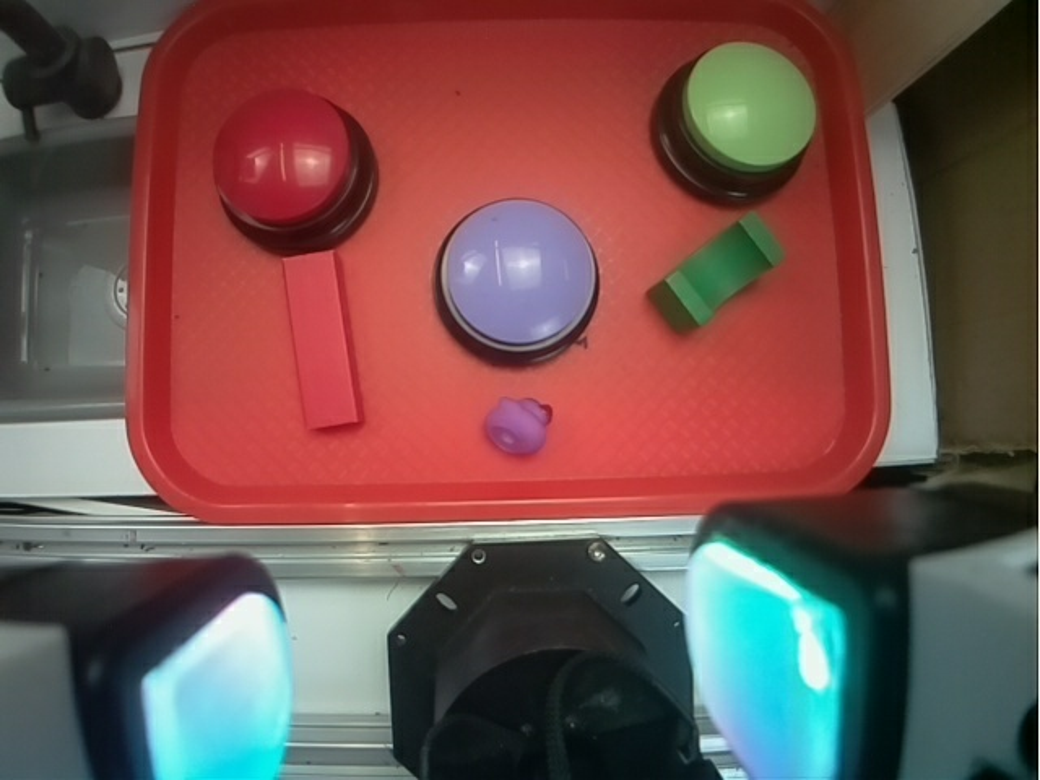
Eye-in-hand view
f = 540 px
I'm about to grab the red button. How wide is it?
0.075 metres

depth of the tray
0.320 metres

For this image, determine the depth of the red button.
0.275 metres

